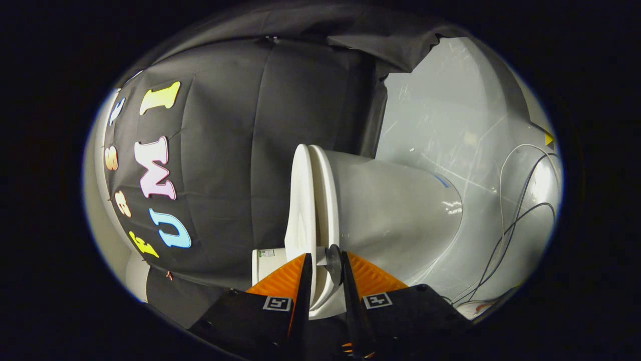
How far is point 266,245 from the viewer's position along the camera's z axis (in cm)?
83.5

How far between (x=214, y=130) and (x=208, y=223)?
54.2cm

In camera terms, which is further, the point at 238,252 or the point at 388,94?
the point at 238,252

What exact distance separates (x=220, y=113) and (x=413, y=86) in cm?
80.6

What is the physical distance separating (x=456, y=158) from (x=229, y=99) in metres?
0.850

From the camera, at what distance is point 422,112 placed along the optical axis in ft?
1.465

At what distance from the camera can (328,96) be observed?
61.9 cm

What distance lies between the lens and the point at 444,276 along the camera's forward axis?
0.279m

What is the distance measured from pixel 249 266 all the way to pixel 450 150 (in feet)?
4.002

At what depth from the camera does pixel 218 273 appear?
830mm

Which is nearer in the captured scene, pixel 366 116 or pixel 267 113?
pixel 267 113

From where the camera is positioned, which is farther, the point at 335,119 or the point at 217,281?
the point at 217,281

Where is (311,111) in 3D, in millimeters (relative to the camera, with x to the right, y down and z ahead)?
(-54, -373, 631)

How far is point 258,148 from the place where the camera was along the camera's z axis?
63.9 centimetres

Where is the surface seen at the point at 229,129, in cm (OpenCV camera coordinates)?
(-40.0, -28.1, 57.0)

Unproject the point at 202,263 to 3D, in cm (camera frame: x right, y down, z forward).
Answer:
(-84.0, 60.4, 76.7)

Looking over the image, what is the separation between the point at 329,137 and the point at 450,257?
0.688 metres

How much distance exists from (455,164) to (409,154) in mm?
199

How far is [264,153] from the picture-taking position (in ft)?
2.149

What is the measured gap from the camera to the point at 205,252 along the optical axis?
749 mm

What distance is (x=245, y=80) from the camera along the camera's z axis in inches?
19.25
